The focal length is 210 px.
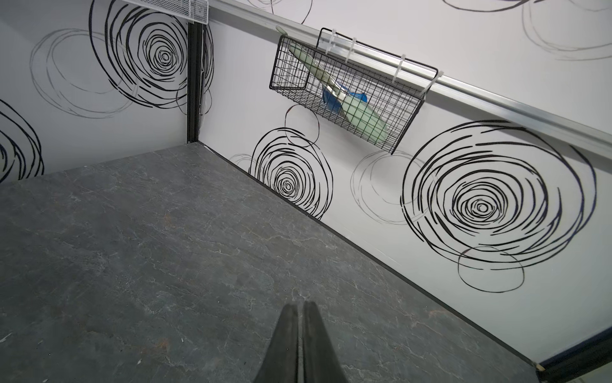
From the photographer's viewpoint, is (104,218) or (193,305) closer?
(193,305)

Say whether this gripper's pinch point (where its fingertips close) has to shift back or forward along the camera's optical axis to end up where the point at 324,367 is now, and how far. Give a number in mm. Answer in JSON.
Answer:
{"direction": "back", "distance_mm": 35}

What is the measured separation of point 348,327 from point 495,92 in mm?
498

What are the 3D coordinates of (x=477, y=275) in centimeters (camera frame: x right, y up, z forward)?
(43.0, -19.4, 51.3)

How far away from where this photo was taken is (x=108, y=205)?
46.8 cm

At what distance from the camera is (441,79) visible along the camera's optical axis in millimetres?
402

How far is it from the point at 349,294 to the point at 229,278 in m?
0.26

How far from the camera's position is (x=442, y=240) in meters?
0.53

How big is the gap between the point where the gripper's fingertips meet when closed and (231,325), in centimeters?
33.2

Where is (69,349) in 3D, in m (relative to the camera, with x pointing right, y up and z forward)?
(-0.303, -0.197, 0.281)

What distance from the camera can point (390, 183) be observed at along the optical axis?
55.4cm

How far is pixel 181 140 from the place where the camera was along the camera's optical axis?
815mm

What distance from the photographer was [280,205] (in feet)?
2.14

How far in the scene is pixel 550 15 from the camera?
0.34 m

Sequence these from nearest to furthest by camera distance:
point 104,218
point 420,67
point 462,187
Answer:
1. point 420,67
2. point 104,218
3. point 462,187

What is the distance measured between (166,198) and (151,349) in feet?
1.06

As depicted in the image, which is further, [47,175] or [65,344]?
[47,175]

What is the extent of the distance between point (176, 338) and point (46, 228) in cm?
32.1

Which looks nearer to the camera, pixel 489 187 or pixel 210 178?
pixel 489 187

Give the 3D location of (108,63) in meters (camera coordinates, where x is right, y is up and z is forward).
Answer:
(-0.483, 0.300, 0.542)

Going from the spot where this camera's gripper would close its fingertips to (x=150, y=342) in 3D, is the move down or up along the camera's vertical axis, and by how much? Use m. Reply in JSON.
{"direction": "down", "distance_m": 0.158}

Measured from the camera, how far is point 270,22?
532 millimetres

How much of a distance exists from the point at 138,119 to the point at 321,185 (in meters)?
0.59

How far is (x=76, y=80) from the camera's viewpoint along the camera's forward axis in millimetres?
507

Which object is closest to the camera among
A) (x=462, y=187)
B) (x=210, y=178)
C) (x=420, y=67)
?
(x=420, y=67)

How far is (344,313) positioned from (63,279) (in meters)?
0.49

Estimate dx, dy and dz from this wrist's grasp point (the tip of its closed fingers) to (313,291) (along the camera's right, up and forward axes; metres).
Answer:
(0.033, -0.153, 0.363)
